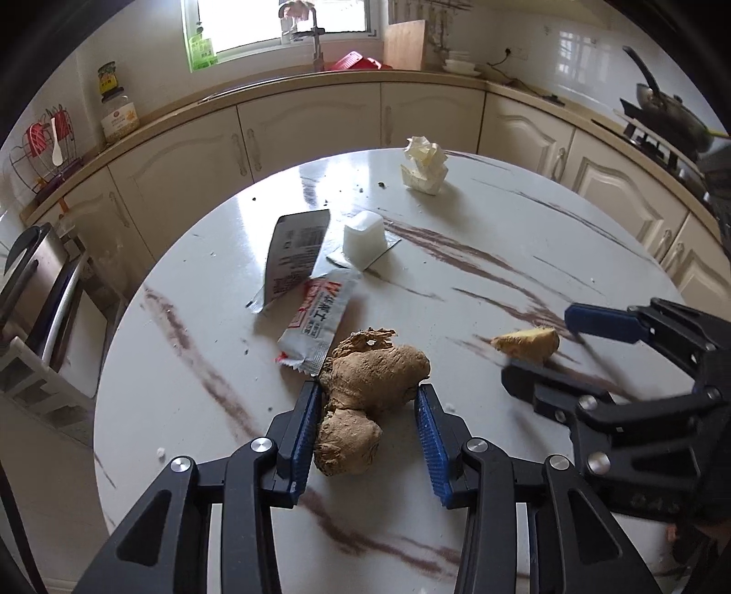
pixel (148, 316) distance to camera	6 inches.
depth reading for pixel (135, 164)	19 inches.
range to pixel (435, 537)	3 inches.
closer to camera (pixel (166, 207) vs pixel (344, 143))	Pixel (166, 207).
pixel (421, 175) camera depth	8 inches.
depth at pixel (583, 130)	20 inches.
estimated 3D distance, pixel (135, 164) to pixel (166, 207)	6 inches.
